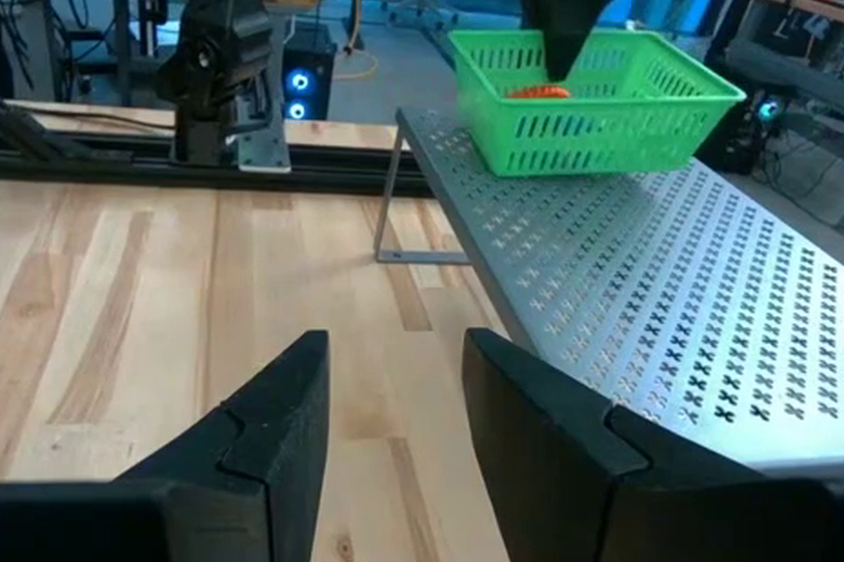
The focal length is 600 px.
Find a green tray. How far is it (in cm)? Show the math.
Position in the image: (648, 104)
Endpoints: (459, 103), (735, 103)
Span in the image = 735 − 459 = 276 px
Physical span ≈ 16.1 cm
Distance = focal length × physical span ÷ span in the image = 600 × 16.1 ÷ 276 = 35.0 cm
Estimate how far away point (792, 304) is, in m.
0.289
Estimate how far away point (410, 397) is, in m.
0.388
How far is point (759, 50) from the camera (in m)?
3.125
